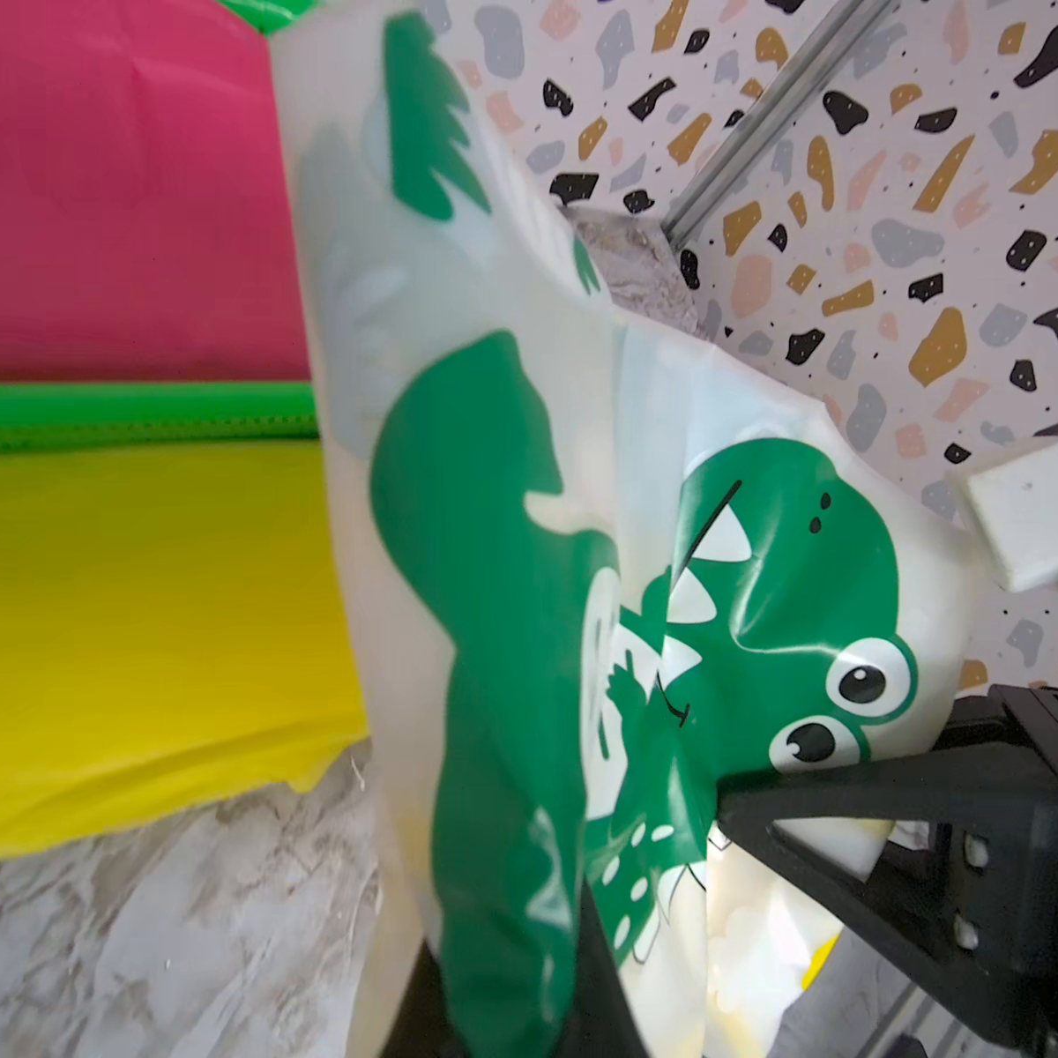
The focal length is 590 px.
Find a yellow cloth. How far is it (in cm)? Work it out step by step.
Position in the image: (99, 666)
Edges: (59, 454), (124, 827)
Size in pixels = sqrt((124 - 59)^2 + (827 - 454)^2) = 379 px
Actual size ≈ 16.6 cm
Depth = focal length * actual size / size in pixels = 590 * 16.6 / 379 = 25.8 cm
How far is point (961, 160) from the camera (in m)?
0.515
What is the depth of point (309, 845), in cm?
30.4
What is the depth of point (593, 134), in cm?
56.5
